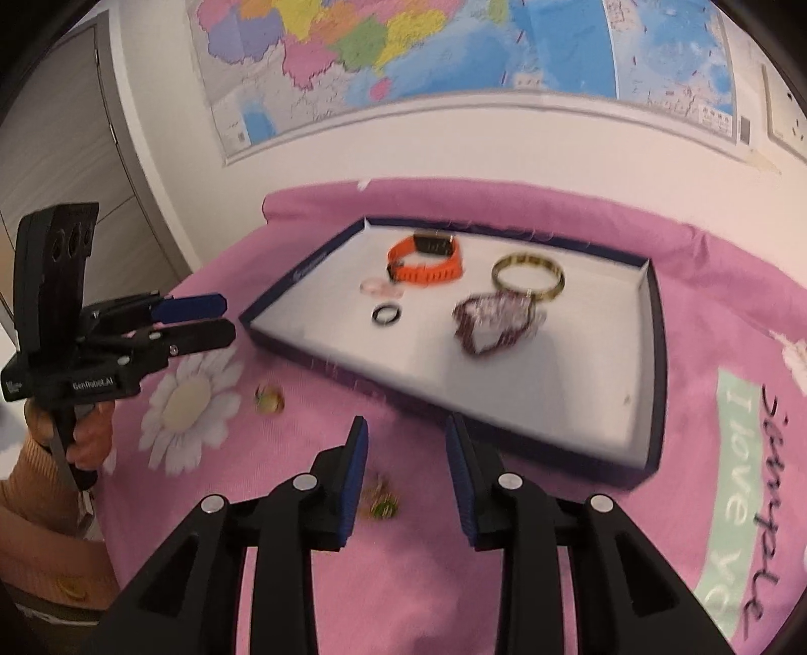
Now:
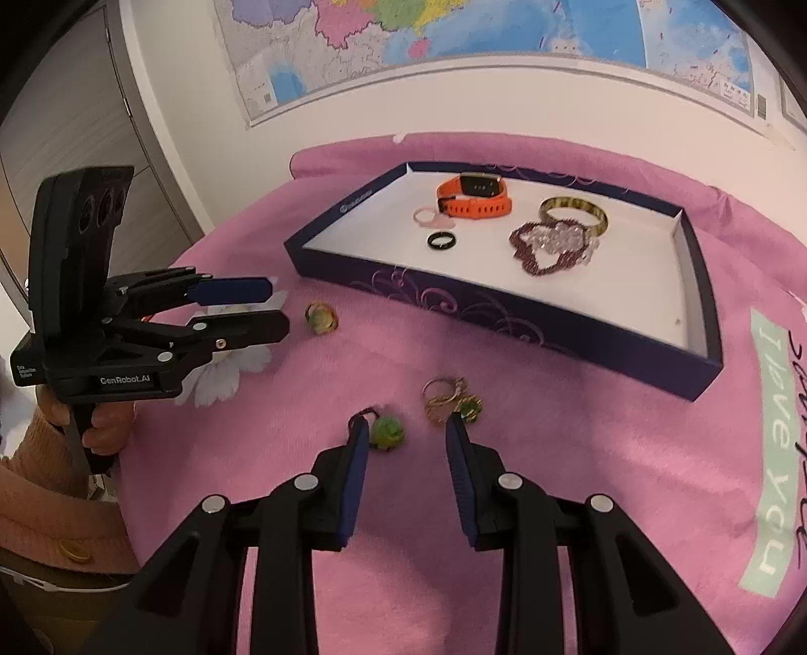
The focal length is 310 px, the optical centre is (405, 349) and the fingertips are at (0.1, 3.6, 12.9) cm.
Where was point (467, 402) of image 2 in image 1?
[385, 500]
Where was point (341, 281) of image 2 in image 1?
[288, 358]
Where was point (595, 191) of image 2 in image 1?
[555, 245]
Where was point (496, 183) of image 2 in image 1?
[449, 243]
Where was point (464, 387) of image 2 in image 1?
[385, 484]
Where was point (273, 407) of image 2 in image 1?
[229, 482]
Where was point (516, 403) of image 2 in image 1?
[434, 497]
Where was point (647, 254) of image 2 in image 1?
[605, 316]
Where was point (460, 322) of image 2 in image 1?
[391, 412]
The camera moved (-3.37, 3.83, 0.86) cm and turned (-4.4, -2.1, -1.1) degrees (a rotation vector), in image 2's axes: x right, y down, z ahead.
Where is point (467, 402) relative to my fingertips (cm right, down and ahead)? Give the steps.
Same point in image 1: (385, 500)
Lens distortion: small
With the camera's turn undone = (385, 500) rotated by (4.4, 2.1, 1.1) degrees = (394, 471)
Shift in x = 394 - 467 = -73 px
Pixels from centre = 394 - 405 = -11 px
Depth = (focal length · move right - pixels from centre · move ahead) / shift = (310 · (-3.37) - (-11) · 0.86) / (-73) = (-1044.7 - (-9.46)) / (-73) = -1035.24 / (-73) = 14.2 cm
Right of the camera = (x - centre x) · depth / focal length = (467 - 405) · 14.2 / 310 = 2.8 cm
Down from the camera = (y - centre y) · depth / focal length = (402 - 349) · 14.2 / 310 = 2.4 cm
From the fingertips = (right, down, depth) - fingertips = (2.8, 2.4, 14.2) - (0.1, 3.6, 12.9) = (2.7, -1.2, 1.3) cm
Between the fingers? maybe
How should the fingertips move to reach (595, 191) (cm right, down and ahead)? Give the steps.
Same point in image 1: (555, 245)
Lens distortion: too large to triangulate
Estimated depth ≈ 21.4 cm
Right of the camera ≈ 17.1 cm
Down from the camera ≈ -14.2 cm
From the fingertips = (right, down, depth) - fingertips = (17.1, -14.2, 21.4) - (0.1, 3.6, 12.9) = (17.0, -17.8, 8.5) cm
Between the fingers? no
